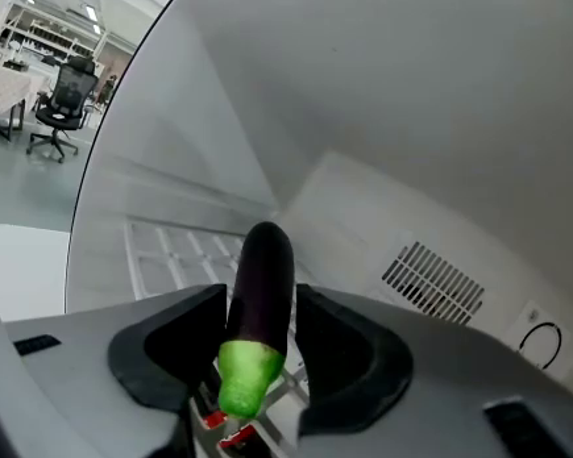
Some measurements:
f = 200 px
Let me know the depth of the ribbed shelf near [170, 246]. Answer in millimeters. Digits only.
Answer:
135
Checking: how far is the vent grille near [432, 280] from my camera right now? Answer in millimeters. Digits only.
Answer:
156
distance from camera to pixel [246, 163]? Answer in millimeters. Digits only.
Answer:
167
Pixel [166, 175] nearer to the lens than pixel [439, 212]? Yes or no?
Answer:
Yes
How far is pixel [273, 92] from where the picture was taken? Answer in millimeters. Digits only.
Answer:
129
